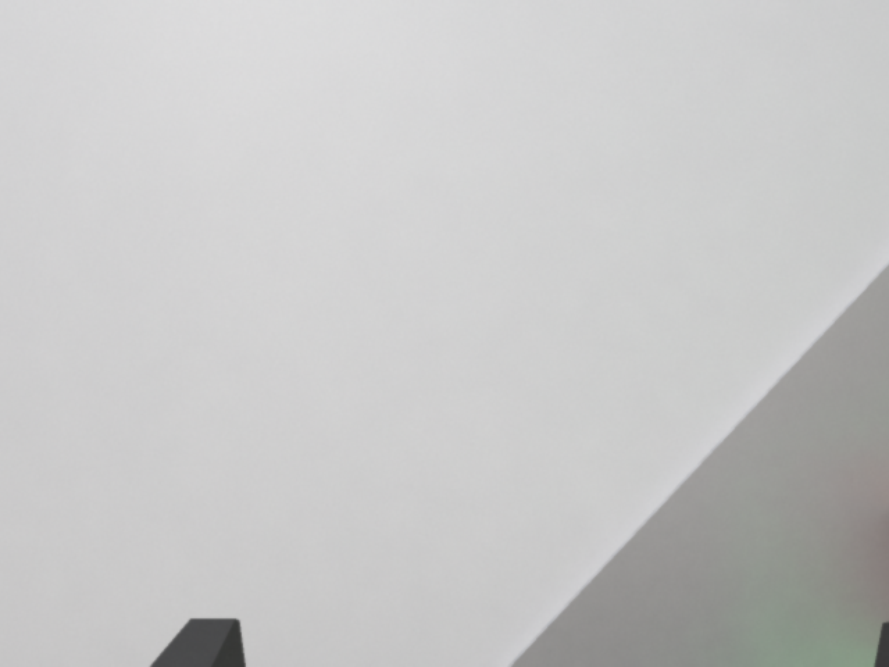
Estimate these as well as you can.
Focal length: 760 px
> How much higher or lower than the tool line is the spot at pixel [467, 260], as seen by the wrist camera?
4.5cm up in the wrist view.
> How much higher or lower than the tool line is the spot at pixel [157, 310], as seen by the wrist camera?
3.6cm up in the wrist view.
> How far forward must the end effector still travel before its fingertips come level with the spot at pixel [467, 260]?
About 5.1cm along the axis.
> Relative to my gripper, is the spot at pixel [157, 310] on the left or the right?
Left.
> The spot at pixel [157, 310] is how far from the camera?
About 14.2cm from the camera.
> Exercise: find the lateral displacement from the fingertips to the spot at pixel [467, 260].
1.3cm left, roughly.
